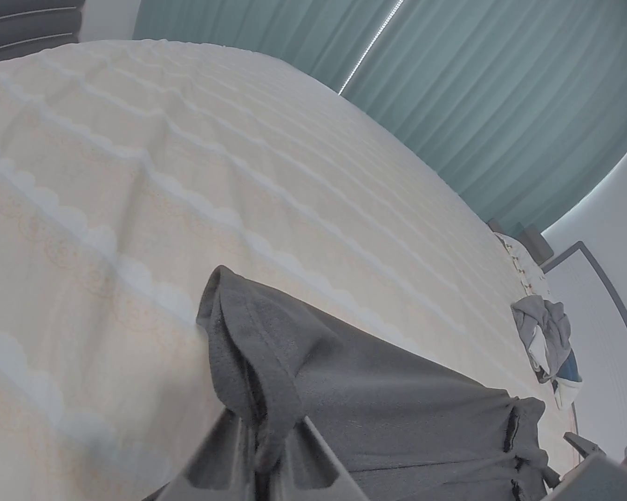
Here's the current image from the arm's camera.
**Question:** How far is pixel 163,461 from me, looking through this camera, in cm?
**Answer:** 6.5

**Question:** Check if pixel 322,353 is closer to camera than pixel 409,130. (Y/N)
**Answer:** Y

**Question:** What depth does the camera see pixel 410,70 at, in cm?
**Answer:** 119.0

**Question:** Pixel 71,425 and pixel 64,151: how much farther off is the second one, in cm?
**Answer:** 6.5

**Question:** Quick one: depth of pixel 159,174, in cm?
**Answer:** 15.7

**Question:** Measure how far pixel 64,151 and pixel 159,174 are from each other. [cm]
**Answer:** 8.1

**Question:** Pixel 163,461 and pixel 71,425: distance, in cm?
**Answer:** 4.2

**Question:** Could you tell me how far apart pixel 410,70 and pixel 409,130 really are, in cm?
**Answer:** 35.2

